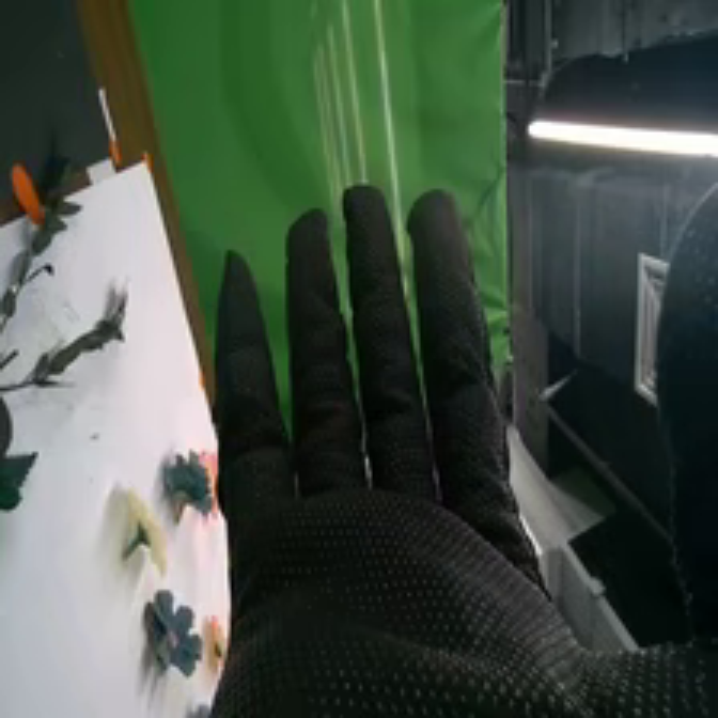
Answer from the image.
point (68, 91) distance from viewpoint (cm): 28.3
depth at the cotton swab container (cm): Not in frame.
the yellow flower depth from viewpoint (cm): 28.8
